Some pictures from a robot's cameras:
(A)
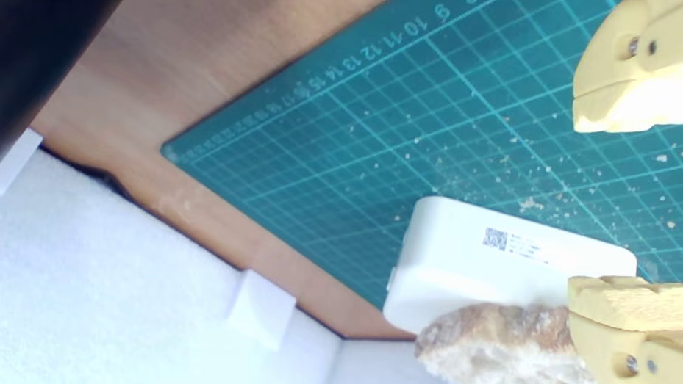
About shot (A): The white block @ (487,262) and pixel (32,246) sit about 42.8 centimetres from each other.
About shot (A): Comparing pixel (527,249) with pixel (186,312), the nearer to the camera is pixel (527,249).
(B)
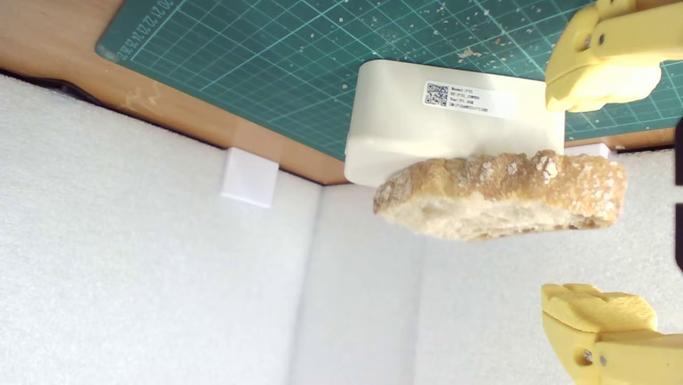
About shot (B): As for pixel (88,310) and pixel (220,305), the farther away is pixel (220,305).
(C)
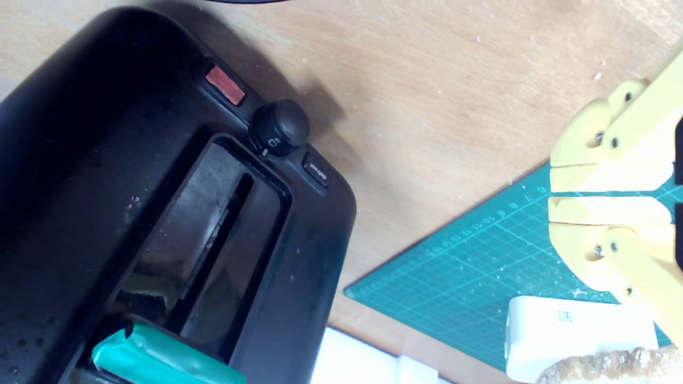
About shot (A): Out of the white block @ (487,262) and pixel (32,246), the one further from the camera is pixel (32,246).
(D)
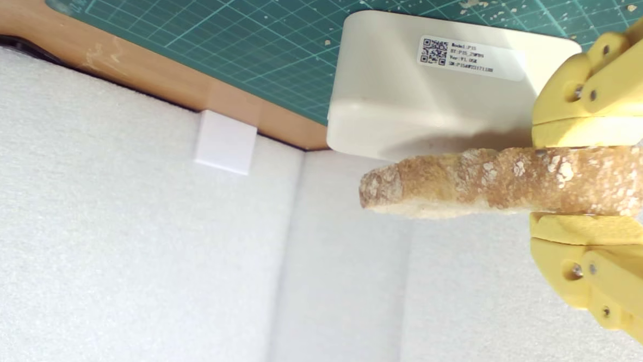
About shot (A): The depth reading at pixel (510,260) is 37.4 centimetres.
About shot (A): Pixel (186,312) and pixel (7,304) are 18.7 centimetres apart.
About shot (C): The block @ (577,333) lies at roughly 43.2 centimetres from the camera.
